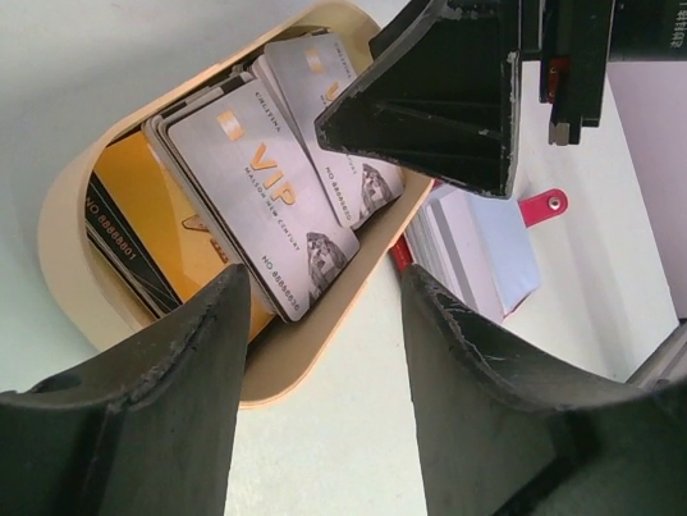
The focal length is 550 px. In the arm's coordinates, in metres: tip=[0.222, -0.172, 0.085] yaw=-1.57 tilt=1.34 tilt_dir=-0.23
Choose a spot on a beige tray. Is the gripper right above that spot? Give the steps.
Beige tray: pixel (95, 301)
Where the gripper would land: (171, 315)
Gap right in the picture ≈ -0.042 m
Gap up in the picture ≈ -0.006 m (measured parallel to the ground, though from here the point appears above the landing spot)
Picture right, in the arm's axes = (cos(yaw), sin(yaw)) = (cos(-1.57), sin(-1.57)) = (0.001, -1.000)
Picture up, in the arm's axes = (-sin(yaw), cos(yaw)) = (1.000, 0.001)
Move = gap right · picture right + gap up · picture up = -0.042 · (0.001, -1.000) + (-0.006) · (1.000, 0.001) = (-0.006, 0.042) m
Target = tip + move = (0.222, -0.172) + (-0.006, 0.042) = (0.216, -0.130) m
Length of the move = √((-0.006)² + 0.042²) = 0.042 m
Lined up (within 0.02 m)? 0.042 ≥ 0.02, so no
